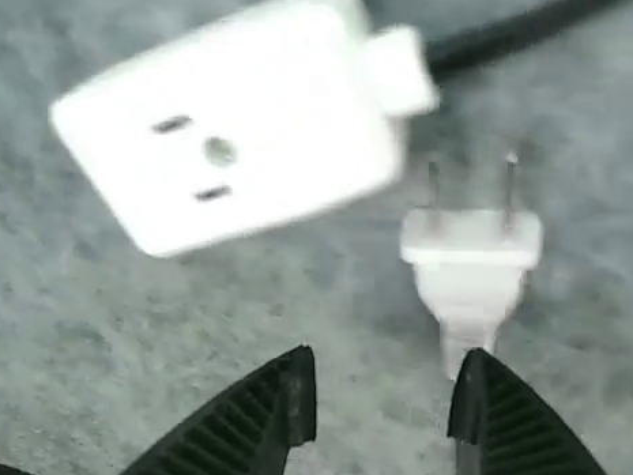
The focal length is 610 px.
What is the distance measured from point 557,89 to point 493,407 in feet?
0.180

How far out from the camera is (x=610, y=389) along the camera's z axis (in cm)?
12.8

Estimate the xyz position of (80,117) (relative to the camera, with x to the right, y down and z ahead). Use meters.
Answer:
(-0.037, -0.019, 0.101)

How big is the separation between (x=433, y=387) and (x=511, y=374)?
0.103 ft

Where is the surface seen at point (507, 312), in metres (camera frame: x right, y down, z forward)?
(0.037, 0.015, 0.117)

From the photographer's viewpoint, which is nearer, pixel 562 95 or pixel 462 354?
pixel 562 95

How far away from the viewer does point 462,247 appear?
10.9 cm

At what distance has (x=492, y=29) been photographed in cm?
9.1

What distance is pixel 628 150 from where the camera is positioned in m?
0.101

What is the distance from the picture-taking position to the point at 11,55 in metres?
0.120

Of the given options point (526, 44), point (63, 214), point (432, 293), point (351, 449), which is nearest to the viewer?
point (526, 44)

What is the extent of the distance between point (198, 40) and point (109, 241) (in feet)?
0.203

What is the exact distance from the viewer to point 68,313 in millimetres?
155

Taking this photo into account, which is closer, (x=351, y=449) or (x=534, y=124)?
(x=534, y=124)

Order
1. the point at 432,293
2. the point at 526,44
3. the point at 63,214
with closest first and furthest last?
the point at 526,44 < the point at 432,293 < the point at 63,214

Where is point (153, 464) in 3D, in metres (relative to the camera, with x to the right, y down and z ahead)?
(-0.025, 0.034, 0.093)

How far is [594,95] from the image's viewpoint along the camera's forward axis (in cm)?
9.8

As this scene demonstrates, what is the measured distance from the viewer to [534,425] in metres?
0.099

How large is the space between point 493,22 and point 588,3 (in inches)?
0.55

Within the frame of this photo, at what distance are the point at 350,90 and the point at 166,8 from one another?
0.129ft

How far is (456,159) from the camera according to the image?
0.360 ft

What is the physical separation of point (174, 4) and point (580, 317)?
0.314 ft

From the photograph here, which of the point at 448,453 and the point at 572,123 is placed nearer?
the point at 572,123
